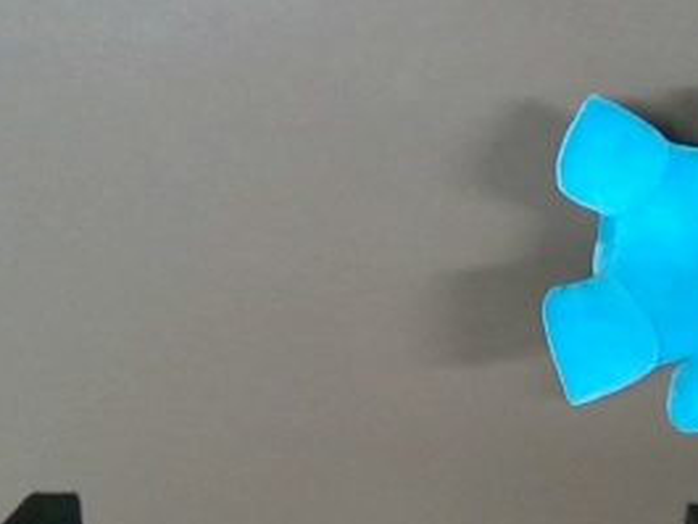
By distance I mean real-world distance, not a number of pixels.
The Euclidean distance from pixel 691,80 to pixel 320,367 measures 25.7cm.
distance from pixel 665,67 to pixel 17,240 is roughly 36.7cm
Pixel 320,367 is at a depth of 58.7cm.
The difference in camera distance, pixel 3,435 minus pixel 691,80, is 11.4cm.
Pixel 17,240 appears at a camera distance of 58.9cm.
